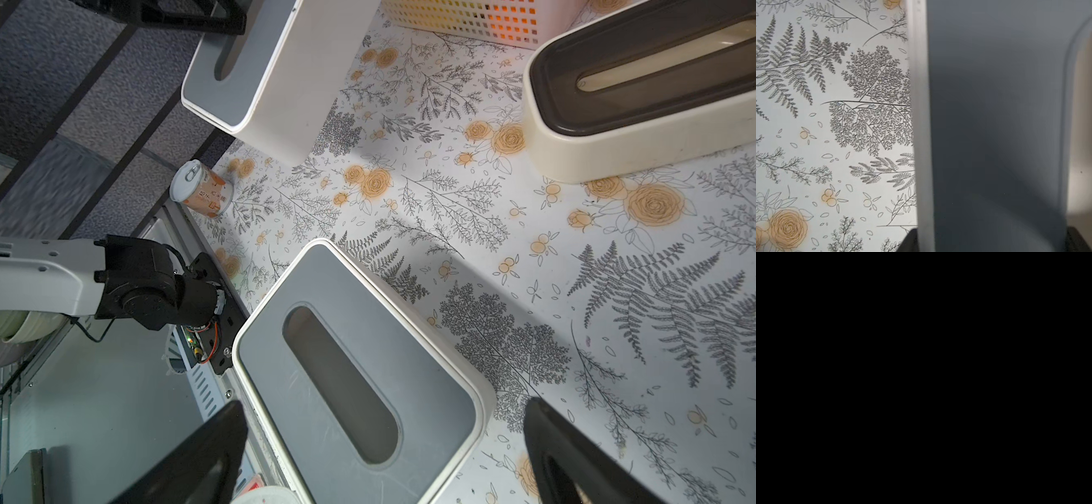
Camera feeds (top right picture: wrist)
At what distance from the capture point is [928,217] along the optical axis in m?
0.079

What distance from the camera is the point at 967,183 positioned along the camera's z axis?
7.5 cm

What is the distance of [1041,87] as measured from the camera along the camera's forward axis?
6.6 centimetres

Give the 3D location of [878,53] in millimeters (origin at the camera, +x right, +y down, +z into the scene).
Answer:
(-45, -74, 302)

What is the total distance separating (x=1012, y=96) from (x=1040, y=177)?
2.2 cm

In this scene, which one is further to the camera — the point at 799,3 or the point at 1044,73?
the point at 799,3

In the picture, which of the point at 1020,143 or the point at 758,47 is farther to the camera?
the point at 758,47

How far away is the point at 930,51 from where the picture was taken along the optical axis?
0.069 m

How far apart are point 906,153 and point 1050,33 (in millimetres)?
254

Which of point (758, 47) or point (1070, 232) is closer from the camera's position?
point (1070, 232)

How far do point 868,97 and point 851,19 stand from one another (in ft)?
0.261

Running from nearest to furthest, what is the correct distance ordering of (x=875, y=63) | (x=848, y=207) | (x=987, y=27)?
(x=987, y=27), (x=875, y=63), (x=848, y=207)

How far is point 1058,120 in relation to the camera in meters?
0.067

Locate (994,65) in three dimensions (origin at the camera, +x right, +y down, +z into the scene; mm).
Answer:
(18, -14, 67)

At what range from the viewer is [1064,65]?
6.4 centimetres

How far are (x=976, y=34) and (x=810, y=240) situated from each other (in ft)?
1.071

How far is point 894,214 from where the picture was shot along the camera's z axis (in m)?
0.319

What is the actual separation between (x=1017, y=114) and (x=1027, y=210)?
0.99 inches

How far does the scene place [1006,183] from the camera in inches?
2.87

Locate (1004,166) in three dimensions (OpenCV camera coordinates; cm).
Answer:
(2.2, 1.0, 7.2)

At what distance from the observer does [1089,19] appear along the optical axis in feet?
0.197

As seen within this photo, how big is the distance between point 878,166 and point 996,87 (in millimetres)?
260

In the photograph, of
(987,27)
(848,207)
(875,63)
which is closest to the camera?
(987,27)
